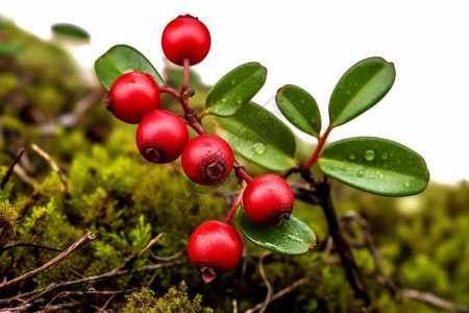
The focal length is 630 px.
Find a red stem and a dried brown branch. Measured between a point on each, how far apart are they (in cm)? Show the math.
Red stem: pixel (318, 148), depth ≈ 10.1 cm
Dried brown branch: pixel (54, 168), depth ≈ 11.1 cm
Difference across the image ≈ 4.5 cm
Depth difference = 11.1 - 10.1 = 1.0 cm
Total distance = sqrt(difference across the image^2 + depth difference^2) = sqrt(4.5^2 + 1.0^2) = 4.6 cm
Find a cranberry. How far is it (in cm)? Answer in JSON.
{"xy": [215, 248], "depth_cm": 8.3}
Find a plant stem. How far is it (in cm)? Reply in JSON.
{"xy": [342, 243], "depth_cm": 10.7}
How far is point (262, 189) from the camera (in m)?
0.084
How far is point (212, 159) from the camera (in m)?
0.083
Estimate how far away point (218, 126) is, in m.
0.101
